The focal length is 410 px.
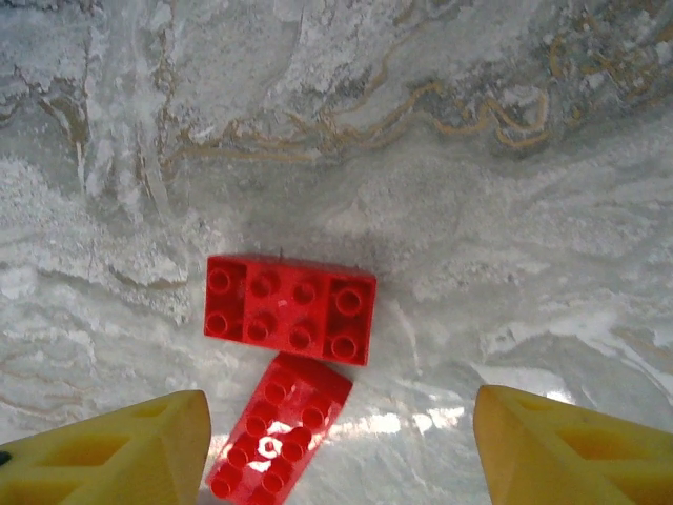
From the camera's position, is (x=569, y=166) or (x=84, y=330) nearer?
(x=569, y=166)

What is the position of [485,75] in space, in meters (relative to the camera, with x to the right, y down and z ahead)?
(0.051, -0.061, 0.141)

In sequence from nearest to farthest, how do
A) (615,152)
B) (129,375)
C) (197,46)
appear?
(615,152) < (197,46) < (129,375)

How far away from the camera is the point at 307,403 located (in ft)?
0.486

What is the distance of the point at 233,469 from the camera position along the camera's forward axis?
0.161 meters

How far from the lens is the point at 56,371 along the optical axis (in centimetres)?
20.0

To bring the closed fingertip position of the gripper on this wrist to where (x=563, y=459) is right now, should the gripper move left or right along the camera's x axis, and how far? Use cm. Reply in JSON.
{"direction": "right", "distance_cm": 3.2}

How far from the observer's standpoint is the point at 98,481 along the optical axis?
57mm

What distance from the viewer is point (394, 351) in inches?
6.30

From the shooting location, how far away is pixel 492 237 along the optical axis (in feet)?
0.481

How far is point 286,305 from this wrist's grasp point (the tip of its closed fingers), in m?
0.060

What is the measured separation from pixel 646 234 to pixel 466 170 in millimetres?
62

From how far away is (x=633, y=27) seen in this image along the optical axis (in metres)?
0.130

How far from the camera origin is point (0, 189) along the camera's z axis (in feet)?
0.638

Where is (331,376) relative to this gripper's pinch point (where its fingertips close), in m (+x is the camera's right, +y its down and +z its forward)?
(-0.003, 0.013, 0.067)

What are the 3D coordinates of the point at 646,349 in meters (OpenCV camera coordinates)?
(0.106, 0.033, 0.140)

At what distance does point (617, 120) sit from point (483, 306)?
0.249 feet

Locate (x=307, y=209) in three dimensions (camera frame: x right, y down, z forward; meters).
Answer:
(-0.012, -0.017, 0.161)

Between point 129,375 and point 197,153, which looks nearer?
point 197,153

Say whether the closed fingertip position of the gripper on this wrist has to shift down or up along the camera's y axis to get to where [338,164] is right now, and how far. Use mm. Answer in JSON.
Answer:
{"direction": "up", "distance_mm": 69}

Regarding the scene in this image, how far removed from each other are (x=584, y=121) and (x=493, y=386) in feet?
0.327

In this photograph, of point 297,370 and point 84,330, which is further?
point 84,330

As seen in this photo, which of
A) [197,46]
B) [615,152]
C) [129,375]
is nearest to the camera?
[615,152]

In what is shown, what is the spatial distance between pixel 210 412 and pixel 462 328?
116mm

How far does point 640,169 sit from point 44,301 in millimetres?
255

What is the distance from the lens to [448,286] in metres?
0.152

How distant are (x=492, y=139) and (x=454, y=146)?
0.042 feet
